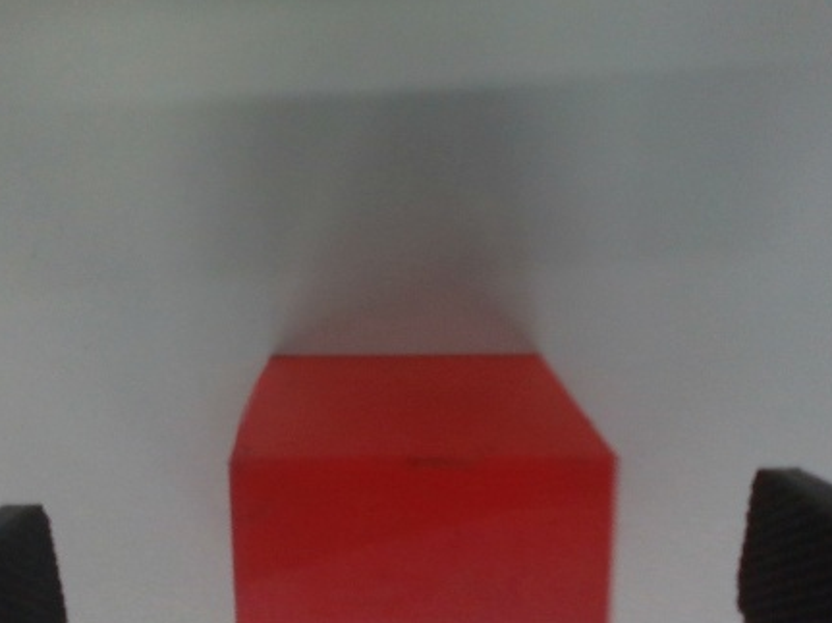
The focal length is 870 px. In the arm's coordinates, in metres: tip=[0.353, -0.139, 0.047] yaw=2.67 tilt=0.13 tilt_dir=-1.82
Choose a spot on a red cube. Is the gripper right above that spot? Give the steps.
Red cube: pixel (417, 514)
Spot straight below the gripper: (398, 553)
Gap right in the image ≈ 0.003 m
Gap up in the image ≈ 0.009 m
Image right, in the arm's axes = (cos(yaw), sin(yaw)) = (cos(2.67), sin(2.67)) = (-0.891, 0.454)
Image up, in the arm's axes = (-sin(yaw), cos(yaw)) = (-0.454, -0.891)
Move = gap right × image right + gap up × image up = 0.003 × (-0.891, 0.454) + 0.009 × (-0.454, -0.891) = (-0.007, -0.007) m
Target = tip + move = (0.353, -0.139) + (-0.007, -0.007) = (0.346, -0.146) m
Length of the move = √((-0.007)² + (-0.007)²) = 0.010 m
Lined up (within 0.02 m)? 0.010 < 0.02, so yes
